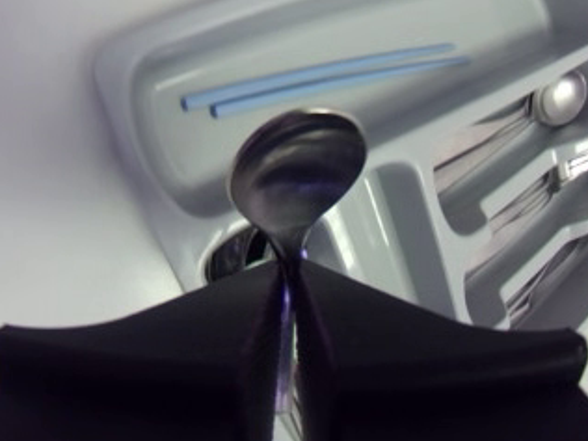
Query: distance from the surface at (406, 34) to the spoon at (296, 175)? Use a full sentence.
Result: The estimated distance from the spoon at (296, 175) to the surface at (406, 34) is 185 millimeters.
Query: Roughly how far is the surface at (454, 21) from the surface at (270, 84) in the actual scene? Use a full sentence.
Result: Measured point to point, the surface at (454, 21) and the surface at (270, 84) are 145 millimeters apart.
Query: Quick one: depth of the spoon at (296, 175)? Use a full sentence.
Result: The camera's distance to the spoon at (296, 175) comes out to 95 millimeters.
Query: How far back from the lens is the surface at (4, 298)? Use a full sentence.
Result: The camera's distance to the surface at (4, 298) comes out to 169 millimeters.
